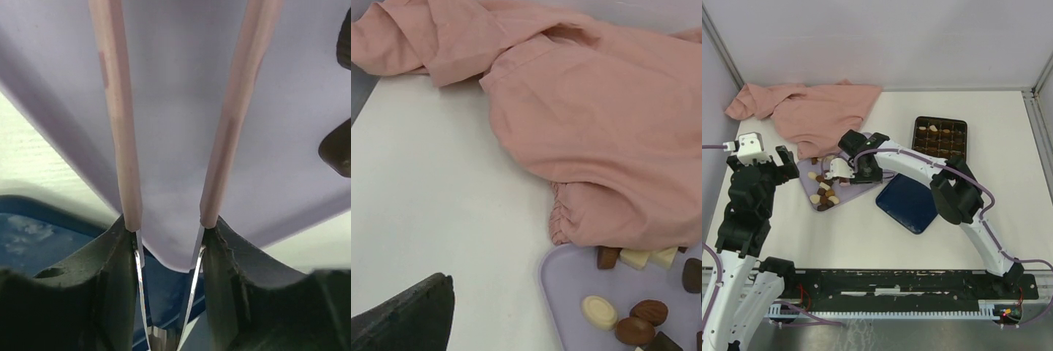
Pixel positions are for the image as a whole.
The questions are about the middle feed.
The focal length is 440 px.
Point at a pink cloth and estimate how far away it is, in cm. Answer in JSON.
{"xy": [622, 112], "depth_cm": 48.2}
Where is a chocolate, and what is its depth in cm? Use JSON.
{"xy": [635, 331], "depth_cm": 39.4}
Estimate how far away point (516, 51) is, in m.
0.480
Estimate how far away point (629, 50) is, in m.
0.550
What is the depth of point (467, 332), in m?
0.399
